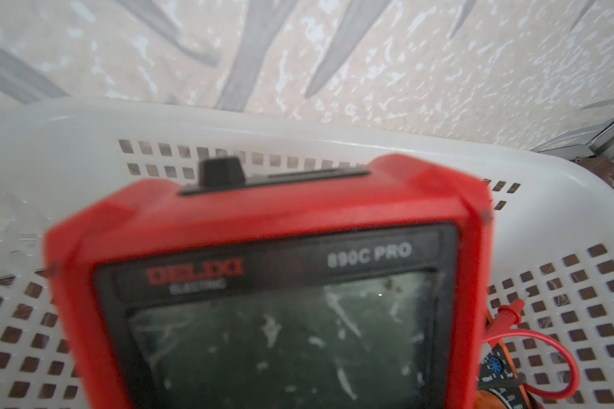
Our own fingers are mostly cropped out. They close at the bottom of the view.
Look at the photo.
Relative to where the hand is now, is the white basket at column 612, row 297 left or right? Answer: I'm going with right.
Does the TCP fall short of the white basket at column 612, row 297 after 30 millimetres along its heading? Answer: Yes.
